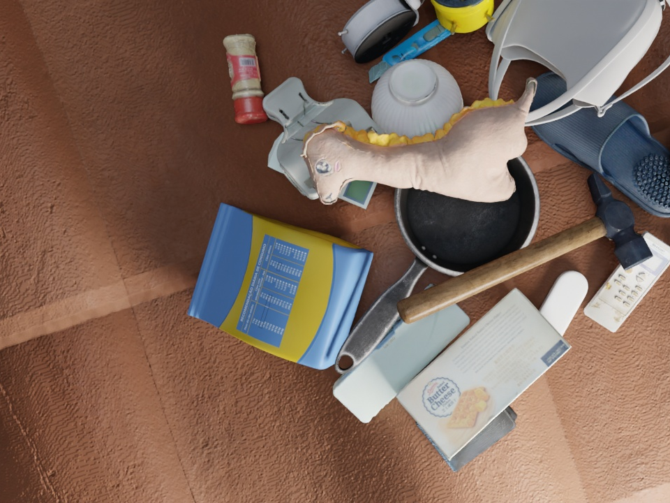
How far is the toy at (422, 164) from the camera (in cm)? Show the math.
Edge pixels: (302, 153), (533, 100)
Physical size parallel to the image plane ~ 27.7 cm
Size in the image = sqrt((533 - 302)**2 + (153 - 100)**2) = 237 px
Focal length ~ 640 px
Distance = focal length * physical size / size in the image = 640 * 27.7 / 237 = 74.8 cm
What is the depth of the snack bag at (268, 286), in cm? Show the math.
Edge pixels: (201, 265), (356, 312)
Physical size parallel to the image plane ~ 20.4 cm
Size in the image = sqrt((356 - 201)**2 + (312 - 265)**2) = 162 px
Distance = focal length * physical size / size in the image = 640 * 20.4 / 162 = 80.6 cm
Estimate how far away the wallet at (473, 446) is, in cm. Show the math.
Edge pixels: (421, 432), (516, 413)
Physical size parallel to the image plane ~ 13.0 cm
Size in the image = sqrt((516 - 421)**2 + (432 - 413)**2) = 97 px
Distance = focal length * physical size / size in the image = 640 * 13.0 / 97 = 85.8 cm
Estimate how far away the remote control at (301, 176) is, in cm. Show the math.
Edge pixels: (277, 137), (365, 209)
Physical size parallel to the image plane ~ 14.8 cm
Size in the image = sqrt((365 - 277)**2 + (209 - 137)**2) = 114 px
Distance = focal length * physical size / size in the image = 640 * 14.8 / 114 = 83.1 cm
